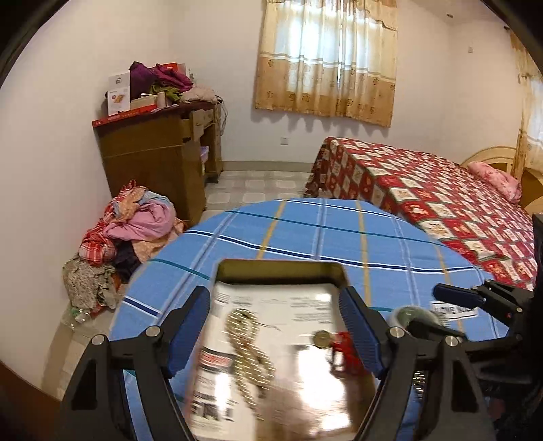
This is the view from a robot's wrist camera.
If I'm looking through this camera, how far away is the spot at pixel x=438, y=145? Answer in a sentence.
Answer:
The estimated depth of the spot at pixel x=438, y=145 from the camera is 192.0 cm.
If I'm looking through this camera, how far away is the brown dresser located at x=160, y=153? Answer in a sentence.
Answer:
The estimated depth of the brown dresser located at x=160, y=153 from the camera is 93.2 cm.
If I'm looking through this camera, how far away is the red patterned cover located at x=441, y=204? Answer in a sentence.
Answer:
The estimated depth of the red patterned cover located at x=441, y=204 from the camera is 50.8 cm.
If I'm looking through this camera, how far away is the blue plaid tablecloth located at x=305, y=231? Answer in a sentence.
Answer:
The estimated depth of the blue plaid tablecloth located at x=305, y=231 from the camera is 34.9 cm.
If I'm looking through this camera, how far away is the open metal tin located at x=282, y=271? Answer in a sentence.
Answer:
The estimated depth of the open metal tin located at x=282, y=271 from the camera is 24.6 cm.
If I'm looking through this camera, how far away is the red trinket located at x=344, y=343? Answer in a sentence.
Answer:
The estimated depth of the red trinket located at x=344, y=343 from the camera is 18.5 cm.
